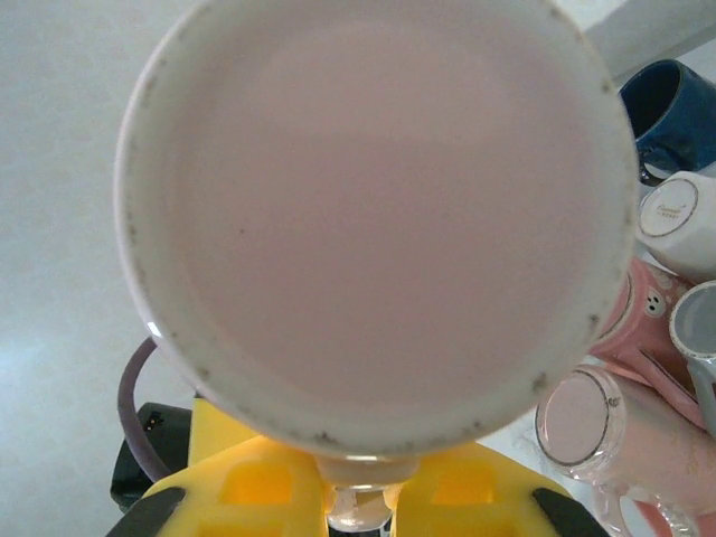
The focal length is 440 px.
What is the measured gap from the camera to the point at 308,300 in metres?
0.06

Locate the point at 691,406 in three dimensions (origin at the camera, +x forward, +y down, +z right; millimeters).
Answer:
(304, 94, 233)

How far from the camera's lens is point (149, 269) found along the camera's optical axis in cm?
5.9

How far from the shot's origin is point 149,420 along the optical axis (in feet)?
0.82

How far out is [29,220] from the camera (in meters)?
0.60

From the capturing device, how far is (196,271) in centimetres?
6.1

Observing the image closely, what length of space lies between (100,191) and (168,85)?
2.145 feet

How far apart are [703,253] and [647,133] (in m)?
0.16

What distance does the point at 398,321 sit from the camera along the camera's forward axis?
0.196 feet

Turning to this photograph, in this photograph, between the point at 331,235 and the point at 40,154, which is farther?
the point at 40,154

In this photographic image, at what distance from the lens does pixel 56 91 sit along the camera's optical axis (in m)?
0.60

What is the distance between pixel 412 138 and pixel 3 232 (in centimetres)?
73.4

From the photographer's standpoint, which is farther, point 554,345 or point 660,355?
point 660,355

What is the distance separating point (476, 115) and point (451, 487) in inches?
2.21

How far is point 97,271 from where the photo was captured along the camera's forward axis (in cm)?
62.2

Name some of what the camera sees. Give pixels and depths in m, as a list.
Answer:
- white mug (681, 224): 0.305 m

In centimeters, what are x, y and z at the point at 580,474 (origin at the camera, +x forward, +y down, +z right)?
(30.7, 14.3, 15.6)
